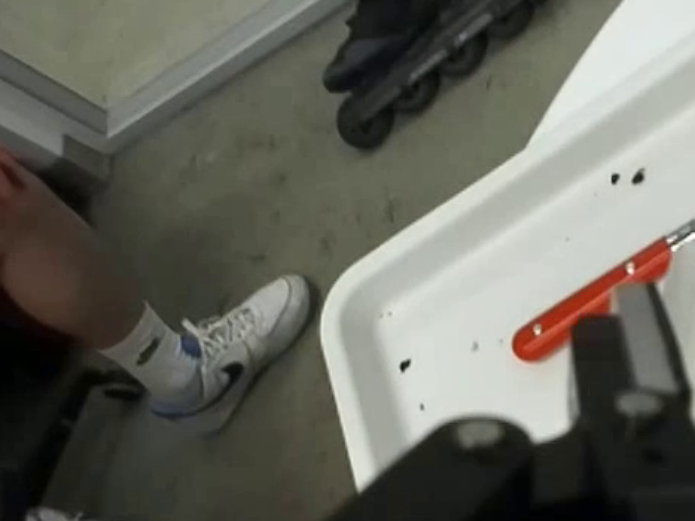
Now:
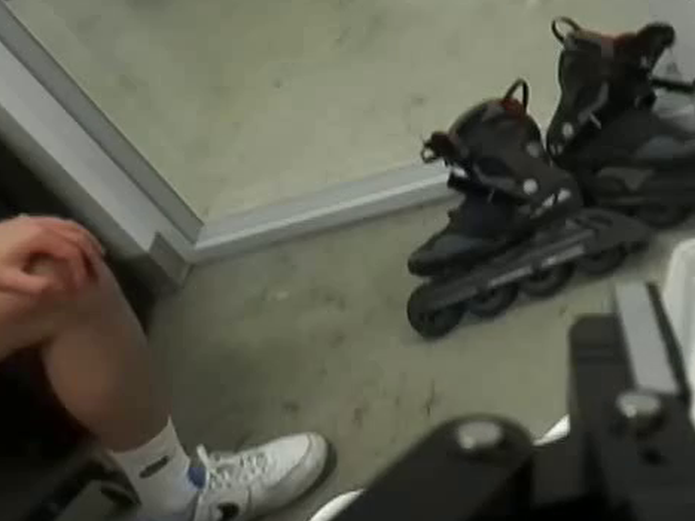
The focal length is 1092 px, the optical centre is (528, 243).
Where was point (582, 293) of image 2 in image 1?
[503, 60]
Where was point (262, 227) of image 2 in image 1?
[166, 95]
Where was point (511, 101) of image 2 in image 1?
out of view
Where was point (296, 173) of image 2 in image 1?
[180, 31]
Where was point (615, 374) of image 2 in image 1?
on the gripper
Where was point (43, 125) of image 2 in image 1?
out of view
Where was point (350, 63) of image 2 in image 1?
out of view
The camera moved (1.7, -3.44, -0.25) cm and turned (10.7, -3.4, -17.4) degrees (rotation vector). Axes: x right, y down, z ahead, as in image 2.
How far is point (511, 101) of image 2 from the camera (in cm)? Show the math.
In image 1: out of view, so can't triangulate
Depth by eye ≈ 186.1 cm
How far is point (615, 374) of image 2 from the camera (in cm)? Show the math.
In image 1: it moves with the camera, so can't triangulate
Depth by eye ≈ 14.4 cm
